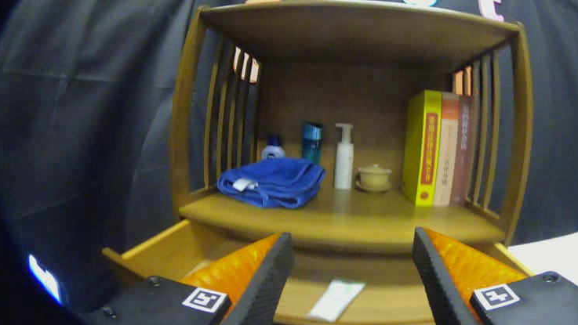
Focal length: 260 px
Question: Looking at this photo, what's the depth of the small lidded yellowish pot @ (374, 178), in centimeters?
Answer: 63.0 centimeters

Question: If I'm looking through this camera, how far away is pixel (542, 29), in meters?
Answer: 0.790 meters

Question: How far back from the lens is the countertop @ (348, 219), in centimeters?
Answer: 43.9 centimeters

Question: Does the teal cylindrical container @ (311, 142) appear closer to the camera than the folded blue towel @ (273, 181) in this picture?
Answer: No

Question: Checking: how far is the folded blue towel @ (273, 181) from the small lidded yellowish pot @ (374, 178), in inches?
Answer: 11.0 inches

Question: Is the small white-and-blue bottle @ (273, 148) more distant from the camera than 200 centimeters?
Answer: No

